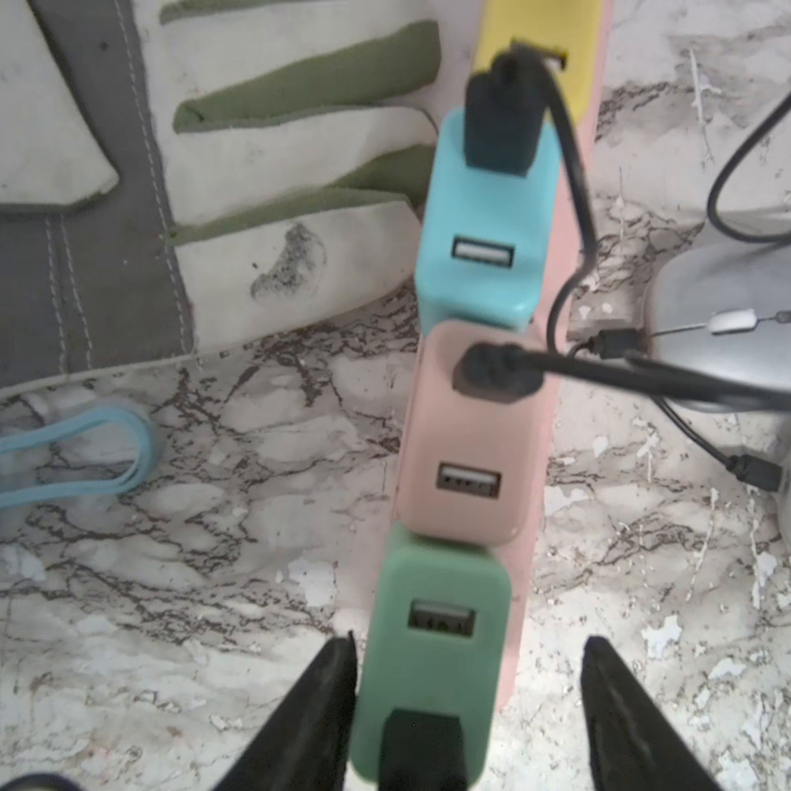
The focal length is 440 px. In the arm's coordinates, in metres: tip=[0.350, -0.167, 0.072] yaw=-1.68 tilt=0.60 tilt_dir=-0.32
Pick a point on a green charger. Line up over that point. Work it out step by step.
Green charger: pixel (437, 615)
Spot straight below the gripper: (460, 654)
Gap right in the image ≈ -0.006 m
Gap up in the image ≈ 0.011 m
Image right, in the arm's axes = (cos(yaw), sin(yaw)) = (cos(-1.68), sin(-1.68)) = (-0.109, -0.994)
Image up, in the arm's axes = (-sin(yaw), cos(yaw)) = (0.994, -0.109)
Move = gap right × image right + gap up × image up = -0.006 × (-0.109, -0.994) + 0.011 × (0.994, -0.109) = (0.012, 0.005) m
Target = tip + move = (0.350, -0.167) + (0.012, 0.005) = (0.362, -0.162) m
Length of the move = √(0.012² + 0.005²) = 0.013 m
Already lined up (within 0.02 m)? 0.013 < 0.02, so yes
